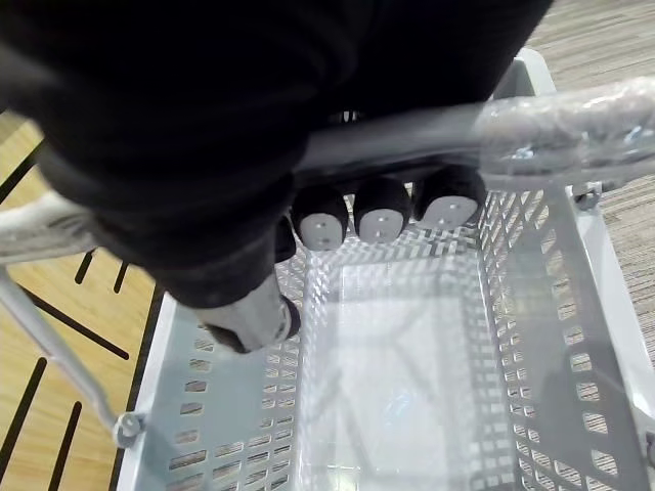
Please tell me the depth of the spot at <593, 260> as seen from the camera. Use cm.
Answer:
14.5 centimeters
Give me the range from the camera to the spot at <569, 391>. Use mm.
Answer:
172 millimeters
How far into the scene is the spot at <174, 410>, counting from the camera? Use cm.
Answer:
20.0 centimeters
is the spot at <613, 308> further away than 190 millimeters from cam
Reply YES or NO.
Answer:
NO
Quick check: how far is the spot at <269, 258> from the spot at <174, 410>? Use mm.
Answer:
180 millimeters
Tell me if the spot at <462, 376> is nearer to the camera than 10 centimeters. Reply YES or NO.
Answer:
NO
